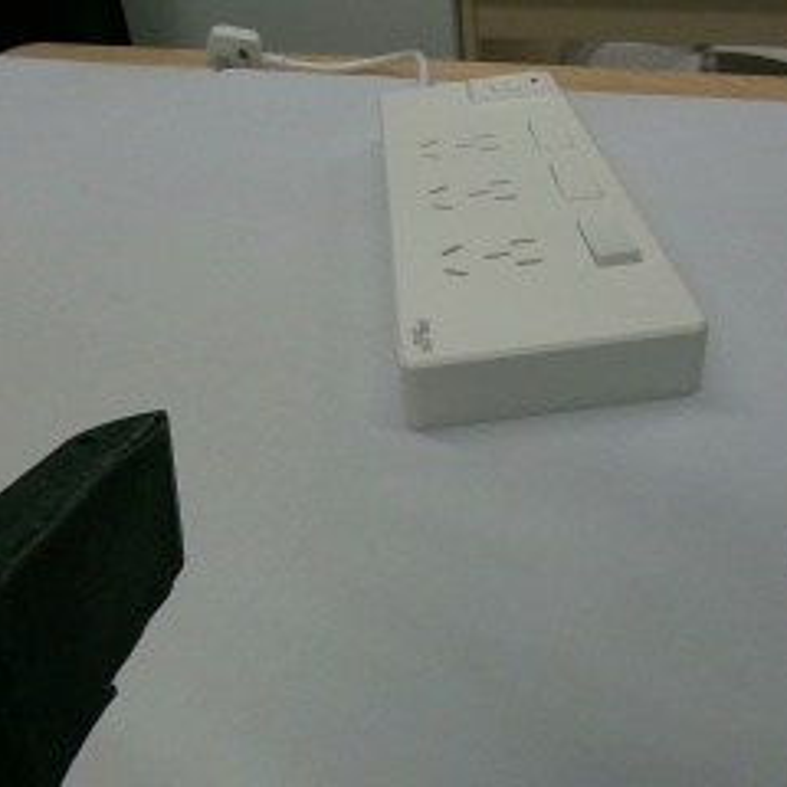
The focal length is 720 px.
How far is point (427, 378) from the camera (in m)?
0.197
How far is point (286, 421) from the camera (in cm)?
21.7
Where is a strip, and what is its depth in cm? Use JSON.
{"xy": [523, 247], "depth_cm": 23.2}
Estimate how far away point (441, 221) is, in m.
0.250
